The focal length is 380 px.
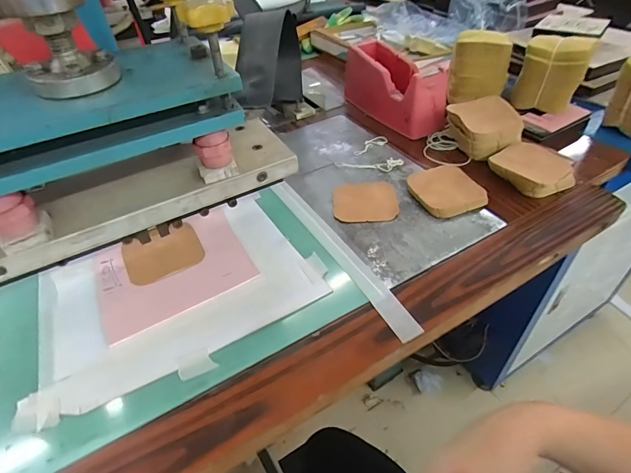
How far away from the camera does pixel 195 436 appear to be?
0.294 metres

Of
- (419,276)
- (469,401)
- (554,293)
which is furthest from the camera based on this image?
(469,401)

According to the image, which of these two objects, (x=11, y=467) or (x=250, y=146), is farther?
(x=250, y=146)

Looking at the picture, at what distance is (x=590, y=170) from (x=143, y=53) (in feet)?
1.830

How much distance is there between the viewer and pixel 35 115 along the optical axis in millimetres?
270

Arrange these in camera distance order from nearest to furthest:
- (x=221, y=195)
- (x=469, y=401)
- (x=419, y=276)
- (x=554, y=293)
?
1. (x=221, y=195)
2. (x=419, y=276)
3. (x=554, y=293)
4. (x=469, y=401)

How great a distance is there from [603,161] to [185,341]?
566 mm

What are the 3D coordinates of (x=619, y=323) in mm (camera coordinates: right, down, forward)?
(969, 278, 1203)

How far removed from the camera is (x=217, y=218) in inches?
18.49

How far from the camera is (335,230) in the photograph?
0.449 meters

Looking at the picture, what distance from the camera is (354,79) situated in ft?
2.219

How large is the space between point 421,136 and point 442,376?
797 mm

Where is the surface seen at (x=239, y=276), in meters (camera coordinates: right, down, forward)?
(-0.080, 0.042, 0.405)

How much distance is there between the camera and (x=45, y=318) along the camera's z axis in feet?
1.251

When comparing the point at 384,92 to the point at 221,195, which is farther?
the point at 384,92

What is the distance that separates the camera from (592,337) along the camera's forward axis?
1.178 metres

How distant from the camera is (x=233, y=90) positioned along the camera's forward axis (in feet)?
0.991

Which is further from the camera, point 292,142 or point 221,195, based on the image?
point 292,142

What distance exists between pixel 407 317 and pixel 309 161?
294mm

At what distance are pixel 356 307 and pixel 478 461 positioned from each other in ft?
0.518

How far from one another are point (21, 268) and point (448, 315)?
367 millimetres

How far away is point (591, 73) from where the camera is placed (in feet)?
2.146

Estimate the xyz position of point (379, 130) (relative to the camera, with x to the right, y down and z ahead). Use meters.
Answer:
(0.105, -0.171, 0.618)
